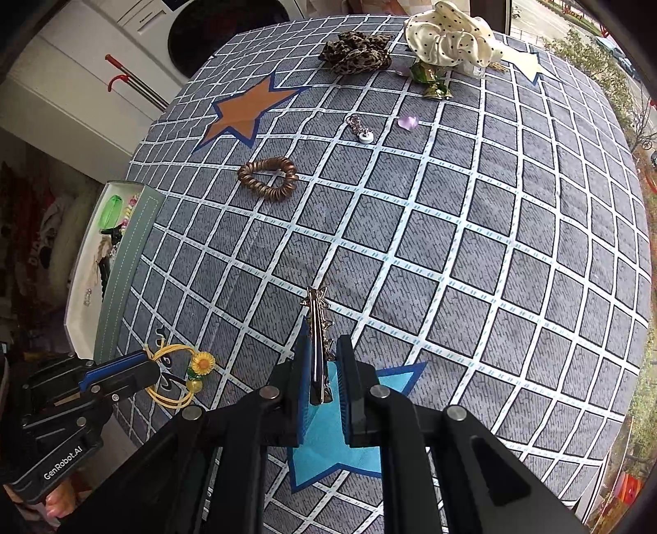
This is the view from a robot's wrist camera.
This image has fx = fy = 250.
<question>Work out which of point (223, 402) and point (504, 380) is closer to the camera.</question>
<answer>Point (504, 380)</answer>
<question>how far is it point (223, 402) to point (264, 124)
I need it in mm.</question>
<answer>275 mm</answer>
<question>How far away from the viewer does point (264, 124) sit? I need it in mm.</question>
<answer>230 mm</answer>
<question>How far is point (464, 152) from where the picture was taken? I need it in mm.</question>
<answer>161 mm</answer>
<question>Let me know the depth of point (105, 298). I need it in mm.</question>
<answer>220 mm</answer>
<question>distance from camera to point (151, 166)? I need it in mm.</question>
<answer>307 mm</answer>
